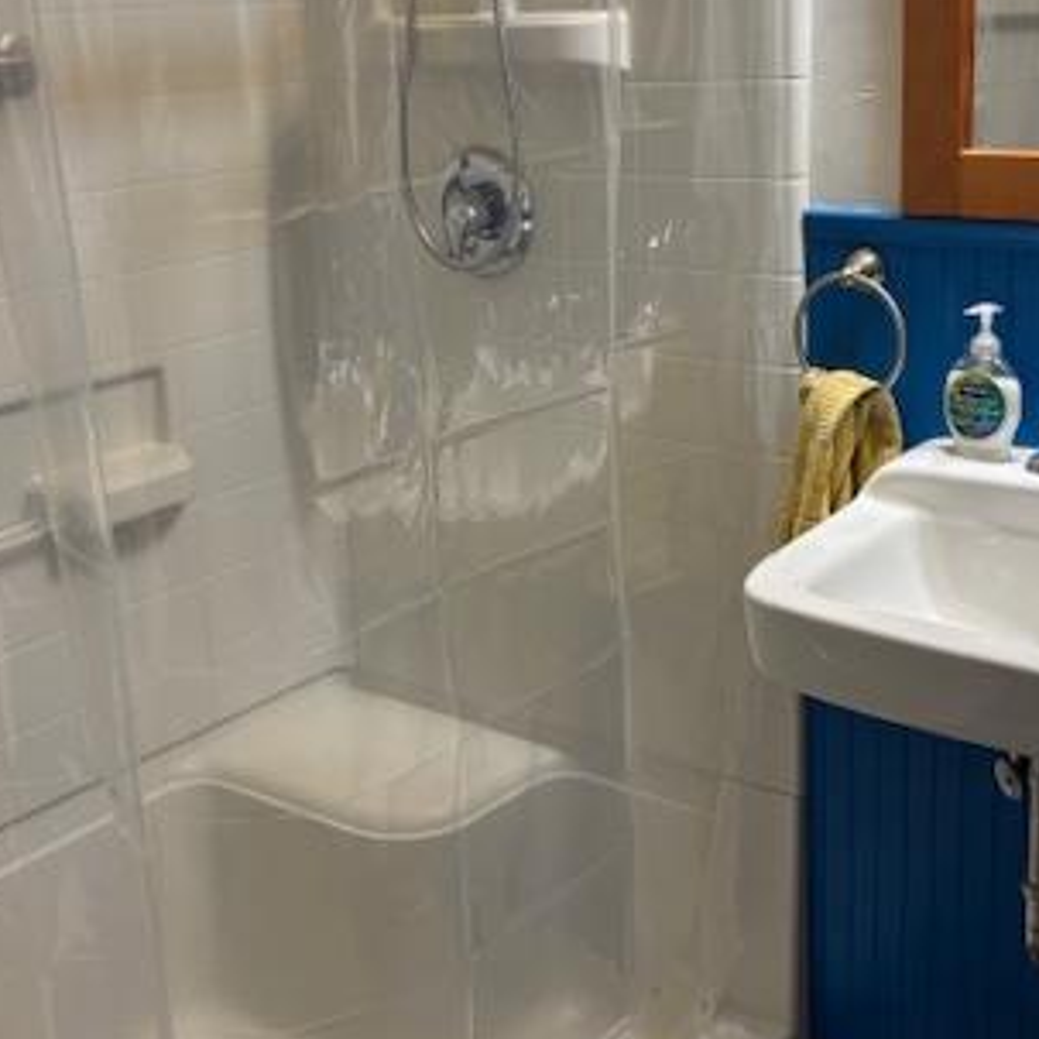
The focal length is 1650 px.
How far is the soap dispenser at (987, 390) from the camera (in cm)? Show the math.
Opposite edges: (982, 302), (981, 458)
Real size ≈ 17.1 cm
Size in the image = √((982 - 981)² + (458 - 302)²) = 156 px
Depth = focal length · real size / size in the image = 1650 · 17.1 / 156 = 180.9 cm
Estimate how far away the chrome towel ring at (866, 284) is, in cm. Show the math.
Opposite edges: (877, 254), (878, 381)
Real size ≈ 14.9 cm
Size in the image = √((878 - 877)² + (381 - 254)²) = 127 px
Depth = focal length · real size / size in the image = 1650 · 14.9 / 127 = 193.6 cm
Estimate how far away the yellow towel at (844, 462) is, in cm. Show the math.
Opposite edges: (814, 368), (790, 541)
Real size ≈ 20.3 cm
Size in the image = √((814 - 790)² + (541 - 368)²) = 175 px
Depth = focal length · real size / size in the image = 1650 · 20.3 / 175 = 191.4 cm
